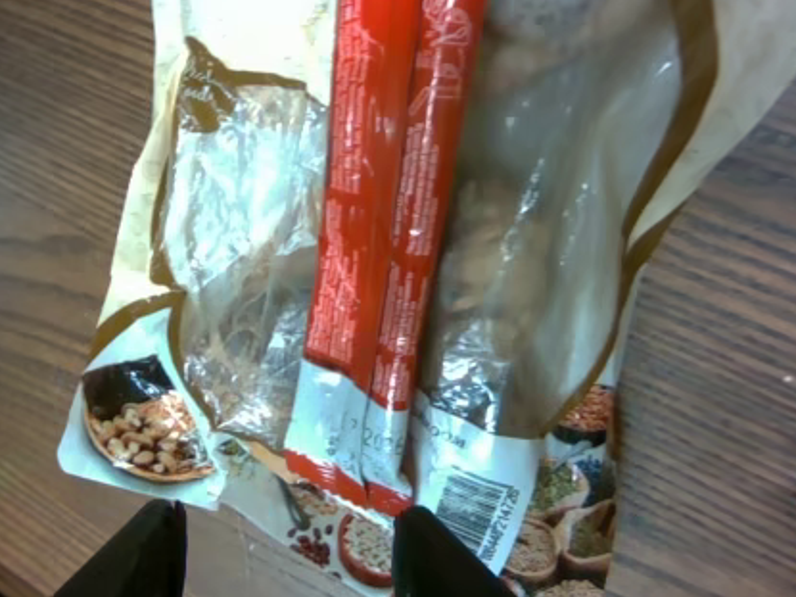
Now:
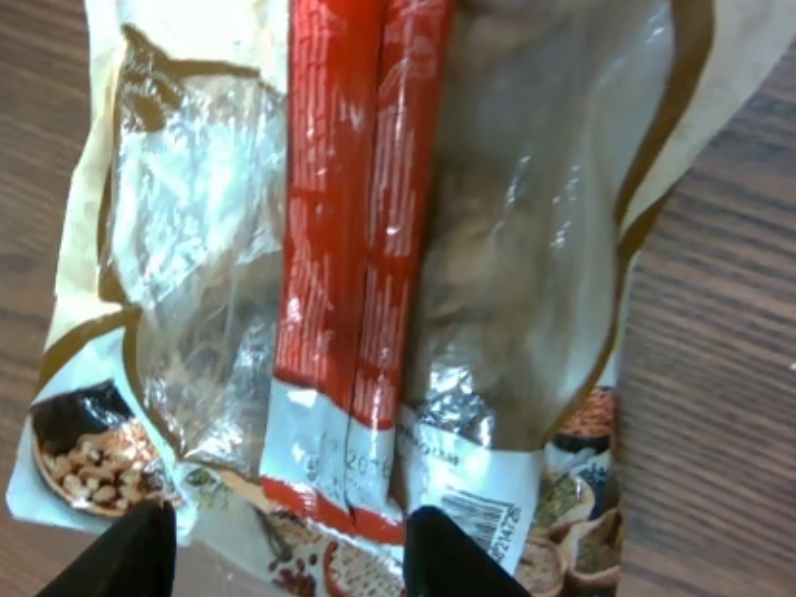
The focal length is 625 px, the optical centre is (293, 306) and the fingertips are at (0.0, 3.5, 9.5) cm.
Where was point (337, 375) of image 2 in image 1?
[360, 360]
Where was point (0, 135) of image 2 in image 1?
[69, 127]
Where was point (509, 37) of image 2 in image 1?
[529, 65]
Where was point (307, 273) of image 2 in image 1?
[338, 267]
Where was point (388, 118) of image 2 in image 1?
[416, 133]
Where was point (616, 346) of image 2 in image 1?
[617, 348]
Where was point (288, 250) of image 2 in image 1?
[323, 245]
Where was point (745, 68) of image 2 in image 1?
[748, 101]
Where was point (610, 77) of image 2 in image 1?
[621, 105]
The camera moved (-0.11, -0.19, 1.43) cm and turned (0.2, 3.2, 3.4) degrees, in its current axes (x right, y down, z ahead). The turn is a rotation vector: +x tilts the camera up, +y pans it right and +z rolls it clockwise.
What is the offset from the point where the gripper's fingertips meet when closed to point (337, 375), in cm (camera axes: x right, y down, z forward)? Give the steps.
Match in image 1: (360, 360)
Lens distortion: small
With the camera's turn undone = (360, 360) rotated by (-0.2, -3.2, -3.4) degrees = (328, 359)
Parallax in y = 359 - 375 = -16 px
Pixels from centre = 359 - 306 = 53 px
Depth = (focal length * move down - pixels from centre * move ahead) / parallax = (625 * (-0.19) - 53 * 1.43) / (-16) = (-118.75 - 75.79) / (-16) = -194.54 / (-16) = 12.2 cm
Right of the camera = (x - centre x) * depth / focal length = (337 - 293) * 12.2 / 625 = 0.9 cm
Down from the camera = (y - centre y) * depth / focal length = (375 - 306) * 12.2 / 625 = 1.3 cm
From the fingertips = (right, down, depth) - fingertips = (0.9, 1.3, 12.2) - (0.0, 3.5, 9.5) = (0.9, -2.2, 2.7) cm
Would the fingertips close on that exact spot? no
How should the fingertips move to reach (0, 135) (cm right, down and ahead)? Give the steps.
Match in image 1: (69, 127)
Lens distortion: small
With the camera's turn undone = (69, 127) rotated by (-0.2, -3.2, -3.4) degrees = (19, 140)
Parallax in x = 19 - 0 = 19 px
Pixels from centre = 19 - 293 = -274 px
Depth = (focal length * move right - pixels from centre * move ahead) / parallax = (625 * (-0.11) - (-274) * 1.43) / 19 = (-68.75 - (-391.82)) / 19 = 323.07 / 19 = 17.0 cm
Right of the camera = (x - centre x) * depth / focal length = (0 - 293) * 17.0 / 625 = -8.0 cm
Down from the camera = (y - centre y) * depth / focal length = (135 - 306) * 17.0 / 625 = -4.7 cm
From the fingertips = (right, down, depth) - fingertips = (-8.0, -4.7, 17.0) - (0.0, 3.5, 9.5) = (-8.0, -8.2, 7.5) cm
Would the fingertips close on that exact spot? no
